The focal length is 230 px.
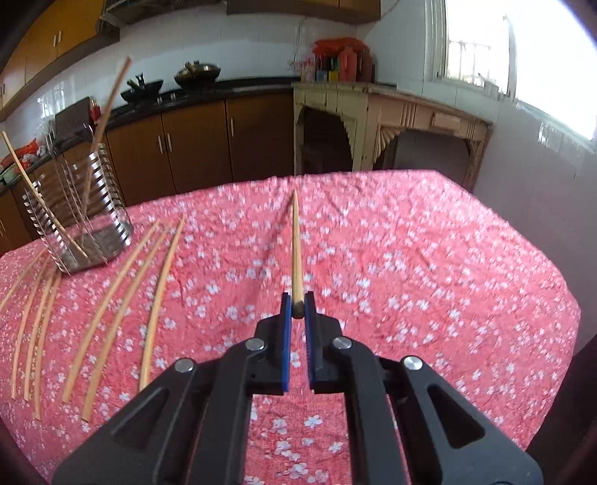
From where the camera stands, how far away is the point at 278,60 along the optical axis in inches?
54.36

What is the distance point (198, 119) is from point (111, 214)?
1.123m

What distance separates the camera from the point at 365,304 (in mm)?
189

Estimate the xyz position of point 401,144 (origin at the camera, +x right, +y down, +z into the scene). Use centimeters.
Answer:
(75.5, -72.2, 143.6)

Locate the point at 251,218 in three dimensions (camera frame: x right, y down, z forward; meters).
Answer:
(-0.060, -0.033, 0.291)

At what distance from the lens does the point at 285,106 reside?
1.168m

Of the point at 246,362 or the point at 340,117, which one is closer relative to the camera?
the point at 246,362

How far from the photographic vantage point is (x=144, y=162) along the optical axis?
1069 mm

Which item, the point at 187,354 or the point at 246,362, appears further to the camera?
the point at 187,354

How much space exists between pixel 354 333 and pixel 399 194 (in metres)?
0.283

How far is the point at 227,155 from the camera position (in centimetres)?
125.1

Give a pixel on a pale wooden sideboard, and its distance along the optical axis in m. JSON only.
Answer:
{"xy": [392, 123], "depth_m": 0.605}

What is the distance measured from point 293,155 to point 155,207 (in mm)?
1211

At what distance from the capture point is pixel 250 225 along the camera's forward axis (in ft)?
0.913

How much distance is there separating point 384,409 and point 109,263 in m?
0.307

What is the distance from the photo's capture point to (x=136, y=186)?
112.8cm

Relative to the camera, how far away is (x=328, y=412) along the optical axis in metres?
0.119

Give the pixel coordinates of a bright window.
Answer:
(522,56)

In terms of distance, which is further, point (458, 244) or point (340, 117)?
point (340, 117)

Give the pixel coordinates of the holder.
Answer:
[80,209]

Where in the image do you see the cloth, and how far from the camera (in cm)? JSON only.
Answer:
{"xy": [410, 261], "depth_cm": 23.3}
